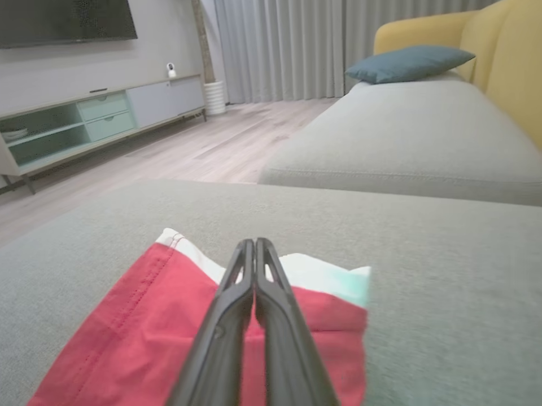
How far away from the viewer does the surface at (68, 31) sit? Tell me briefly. It's 205.8 centimetres away.
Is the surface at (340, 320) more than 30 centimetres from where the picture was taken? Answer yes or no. no
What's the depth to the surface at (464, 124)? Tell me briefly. About 66.5 centimetres.
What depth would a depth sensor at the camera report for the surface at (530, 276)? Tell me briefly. Close to 20.9 centimetres.
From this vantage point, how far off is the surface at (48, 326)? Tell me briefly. 22.0 centimetres from the camera.
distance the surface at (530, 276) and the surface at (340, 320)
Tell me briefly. Close to 17.7 centimetres.
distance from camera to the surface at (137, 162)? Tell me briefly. I'd say 204.6 centimetres.
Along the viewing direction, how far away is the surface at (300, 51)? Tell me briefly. Its depth is about 354.8 centimetres.
